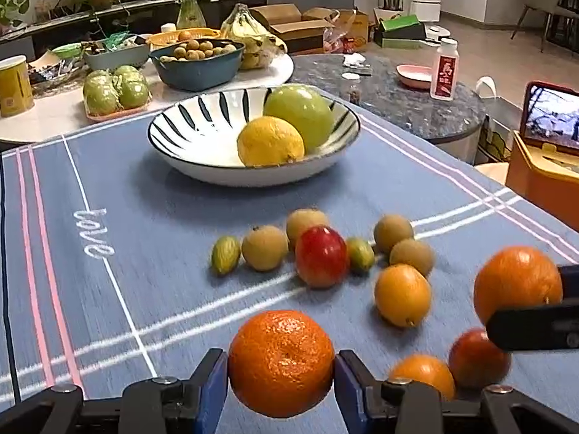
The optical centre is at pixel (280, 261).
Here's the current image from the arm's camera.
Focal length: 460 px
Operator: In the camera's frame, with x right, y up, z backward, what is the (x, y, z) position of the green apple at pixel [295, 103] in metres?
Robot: (0.015, 0.121, -0.361)
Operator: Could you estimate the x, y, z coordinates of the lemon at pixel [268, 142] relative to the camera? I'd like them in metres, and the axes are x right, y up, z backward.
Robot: (-0.006, 0.081, -0.330)
